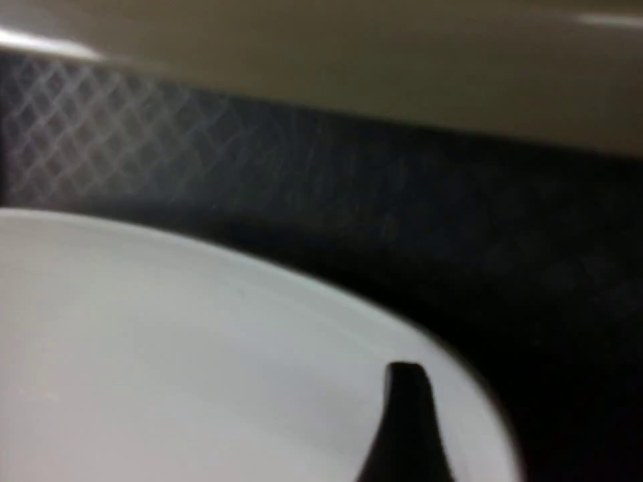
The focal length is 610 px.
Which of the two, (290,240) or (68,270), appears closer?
(290,240)

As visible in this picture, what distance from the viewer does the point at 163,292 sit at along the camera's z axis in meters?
0.207

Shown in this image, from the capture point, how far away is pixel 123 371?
8.95 inches

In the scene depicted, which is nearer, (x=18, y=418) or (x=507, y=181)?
(x=507, y=181)

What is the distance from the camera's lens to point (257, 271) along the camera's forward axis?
18.3 cm

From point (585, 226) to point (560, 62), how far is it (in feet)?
0.123

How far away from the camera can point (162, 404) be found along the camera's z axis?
0.726ft

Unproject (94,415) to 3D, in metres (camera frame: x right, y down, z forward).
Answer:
(-0.089, 0.069, 0.241)

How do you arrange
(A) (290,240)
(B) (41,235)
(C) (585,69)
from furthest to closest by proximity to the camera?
(B) (41,235)
(A) (290,240)
(C) (585,69)

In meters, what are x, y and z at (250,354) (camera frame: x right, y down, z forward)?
(-0.023, 0.037, 0.196)

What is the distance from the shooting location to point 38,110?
0.227 metres

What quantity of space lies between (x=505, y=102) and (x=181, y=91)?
0.331 feet

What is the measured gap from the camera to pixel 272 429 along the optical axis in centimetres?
19.8

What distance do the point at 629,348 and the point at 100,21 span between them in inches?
7.16

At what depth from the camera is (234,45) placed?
0.178 metres

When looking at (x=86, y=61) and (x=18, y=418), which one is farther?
(x=18, y=418)

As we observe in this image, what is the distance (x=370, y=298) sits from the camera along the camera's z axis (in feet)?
0.565

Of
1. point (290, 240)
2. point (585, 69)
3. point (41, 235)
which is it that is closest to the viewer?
point (585, 69)

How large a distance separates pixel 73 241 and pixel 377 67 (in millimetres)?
127

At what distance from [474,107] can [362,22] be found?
3.7 centimetres

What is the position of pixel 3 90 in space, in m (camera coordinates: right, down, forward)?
(-0.121, -0.057, 0.235)

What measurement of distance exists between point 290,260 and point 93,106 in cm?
9.1

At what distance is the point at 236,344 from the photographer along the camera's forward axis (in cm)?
19.8
